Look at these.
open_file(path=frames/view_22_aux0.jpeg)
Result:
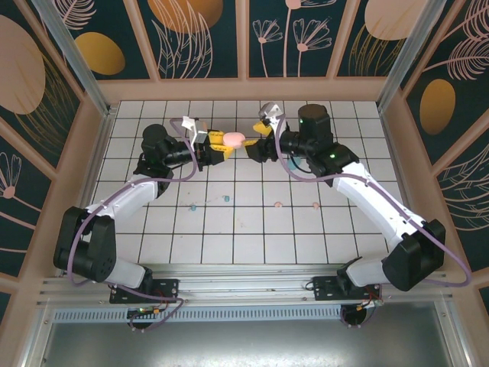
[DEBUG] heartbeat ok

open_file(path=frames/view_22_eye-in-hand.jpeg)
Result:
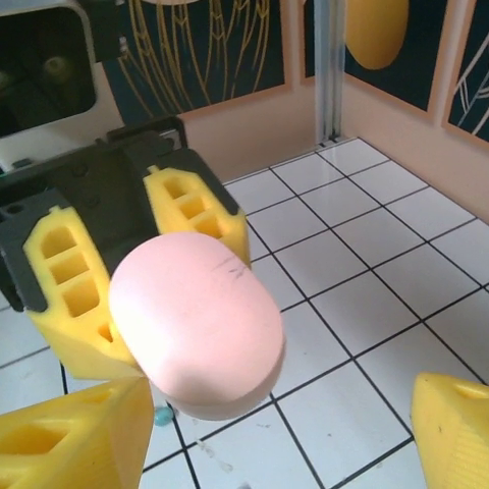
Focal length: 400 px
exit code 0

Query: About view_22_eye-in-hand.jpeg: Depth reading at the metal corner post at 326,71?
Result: roughly 768 millimeters
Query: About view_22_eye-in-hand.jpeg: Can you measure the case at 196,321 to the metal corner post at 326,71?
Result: roughly 765 millimeters
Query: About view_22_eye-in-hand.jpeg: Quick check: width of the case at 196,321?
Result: roughly 38 millimeters
